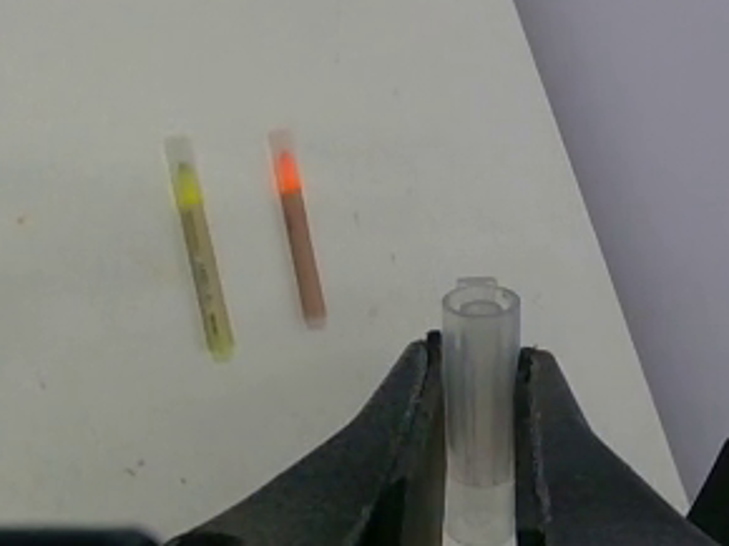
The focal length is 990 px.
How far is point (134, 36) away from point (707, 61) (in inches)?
19.04

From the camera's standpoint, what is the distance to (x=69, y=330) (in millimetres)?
462

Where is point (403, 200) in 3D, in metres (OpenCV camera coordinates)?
(0.027, -0.049, 0.660)

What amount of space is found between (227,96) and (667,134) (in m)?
0.42

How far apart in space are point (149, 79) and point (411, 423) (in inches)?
18.38

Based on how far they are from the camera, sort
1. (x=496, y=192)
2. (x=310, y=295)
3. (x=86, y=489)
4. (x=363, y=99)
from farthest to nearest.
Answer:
1. (x=496, y=192)
2. (x=363, y=99)
3. (x=310, y=295)
4. (x=86, y=489)

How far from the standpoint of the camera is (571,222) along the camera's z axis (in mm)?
809

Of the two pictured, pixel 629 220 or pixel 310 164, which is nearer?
pixel 310 164

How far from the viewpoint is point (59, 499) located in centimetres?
43.1

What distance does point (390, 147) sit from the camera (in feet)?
2.20

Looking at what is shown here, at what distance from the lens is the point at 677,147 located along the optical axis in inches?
32.24

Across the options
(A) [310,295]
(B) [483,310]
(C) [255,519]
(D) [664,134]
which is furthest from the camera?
(D) [664,134]

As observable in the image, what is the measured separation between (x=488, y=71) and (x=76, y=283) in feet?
1.43

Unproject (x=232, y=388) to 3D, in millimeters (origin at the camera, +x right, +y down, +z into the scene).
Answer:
(-64, 57, 510)

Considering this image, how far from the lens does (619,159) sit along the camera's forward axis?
0.86 meters

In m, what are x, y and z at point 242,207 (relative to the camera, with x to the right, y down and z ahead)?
(-0.065, -0.036, 0.558)

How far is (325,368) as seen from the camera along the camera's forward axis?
22.06 inches

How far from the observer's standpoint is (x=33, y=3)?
0.51 metres

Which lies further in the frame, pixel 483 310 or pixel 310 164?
pixel 310 164

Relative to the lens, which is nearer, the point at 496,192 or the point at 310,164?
the point at 310,164

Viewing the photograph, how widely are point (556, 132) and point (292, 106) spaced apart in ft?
1.03

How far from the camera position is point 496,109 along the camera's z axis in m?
0.79

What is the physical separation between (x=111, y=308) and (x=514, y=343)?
0.37m
